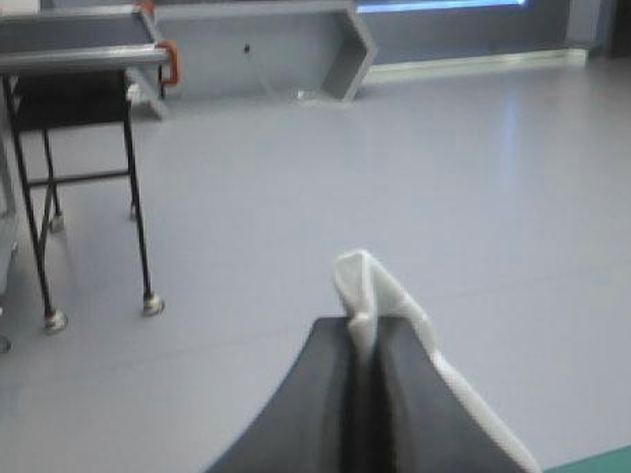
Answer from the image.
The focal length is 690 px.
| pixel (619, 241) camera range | 2.5 m |
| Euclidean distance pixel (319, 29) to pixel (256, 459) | 4.1 m |
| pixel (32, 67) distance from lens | 2.0 m |
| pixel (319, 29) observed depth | 4.0 m |
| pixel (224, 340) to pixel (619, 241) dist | 1.5 m |
